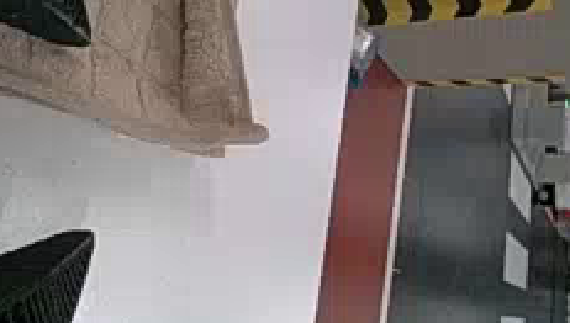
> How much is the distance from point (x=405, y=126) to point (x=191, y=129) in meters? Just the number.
2.91
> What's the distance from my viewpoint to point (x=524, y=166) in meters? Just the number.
7.04
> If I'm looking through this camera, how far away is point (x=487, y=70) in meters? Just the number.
2.56
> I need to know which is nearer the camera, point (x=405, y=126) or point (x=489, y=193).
point (x=405, y=126)
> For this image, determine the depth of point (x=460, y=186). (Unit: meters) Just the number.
4.20
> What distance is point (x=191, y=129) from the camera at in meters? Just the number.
0.24
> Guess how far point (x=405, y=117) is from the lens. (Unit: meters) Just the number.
3.04
